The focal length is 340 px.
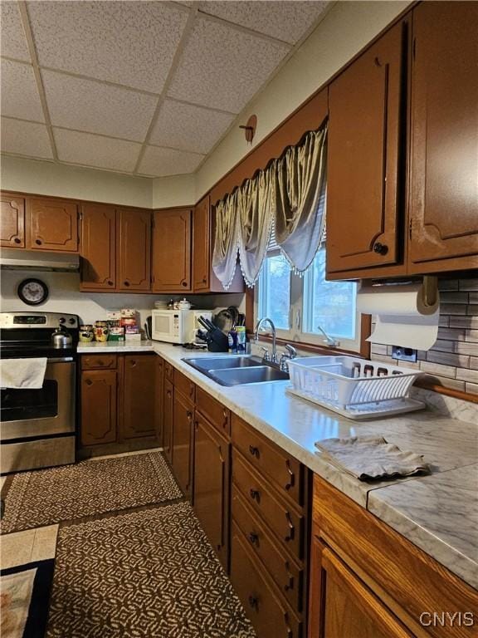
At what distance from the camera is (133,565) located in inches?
64.7

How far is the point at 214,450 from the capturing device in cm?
158

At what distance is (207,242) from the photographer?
2.81m

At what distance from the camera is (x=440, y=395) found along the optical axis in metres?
1.17

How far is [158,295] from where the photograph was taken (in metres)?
3.60

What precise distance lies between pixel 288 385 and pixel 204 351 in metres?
1.20

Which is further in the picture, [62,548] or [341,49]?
[62,548]

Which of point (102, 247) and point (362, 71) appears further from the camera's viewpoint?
point (102, 247)

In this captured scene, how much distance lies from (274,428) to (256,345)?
4.76ft

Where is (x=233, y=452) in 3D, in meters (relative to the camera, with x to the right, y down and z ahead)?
(-0.02, 0.54, 1.39)

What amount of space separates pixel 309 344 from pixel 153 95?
1.70 m

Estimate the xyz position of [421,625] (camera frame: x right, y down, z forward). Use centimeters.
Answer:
(31, 53, 59)

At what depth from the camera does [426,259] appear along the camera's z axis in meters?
0.97

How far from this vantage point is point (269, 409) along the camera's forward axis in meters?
1.22

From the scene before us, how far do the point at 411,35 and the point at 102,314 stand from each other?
311 centimetres

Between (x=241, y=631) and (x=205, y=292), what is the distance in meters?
2.17

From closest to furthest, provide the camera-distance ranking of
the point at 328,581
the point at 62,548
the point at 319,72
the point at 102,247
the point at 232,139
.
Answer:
the point at 328,581, the point at 319,72, the point at 62,548, the point at 232,139, the point at 102,247

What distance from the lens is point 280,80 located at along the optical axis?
1732 millimetres

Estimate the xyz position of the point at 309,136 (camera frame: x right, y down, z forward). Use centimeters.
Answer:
(31, -79, 149)

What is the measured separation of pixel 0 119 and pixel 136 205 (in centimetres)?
119

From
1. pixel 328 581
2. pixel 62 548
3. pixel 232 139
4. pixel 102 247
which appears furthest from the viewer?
pixel 102 247

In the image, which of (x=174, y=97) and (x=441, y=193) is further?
(x=174, y=97)

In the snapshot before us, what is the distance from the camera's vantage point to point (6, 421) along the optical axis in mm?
2486
